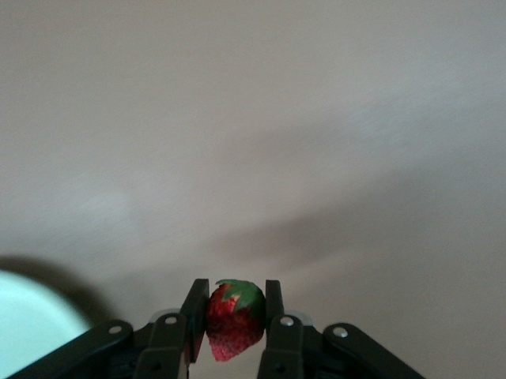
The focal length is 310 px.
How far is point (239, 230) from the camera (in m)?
0.253
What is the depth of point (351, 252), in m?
0.257
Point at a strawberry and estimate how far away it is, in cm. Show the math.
Pixel: (235, 318)
Edges: (235, 279), (235, 355)
Span in pixels = 355 - 279 = 76 px
Actual span ≈ 3.4 cm
Depth = focal length × actual span / span in pixels = 310 × 3.4 / 76 = 13.9 cm
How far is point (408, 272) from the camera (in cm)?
26.0
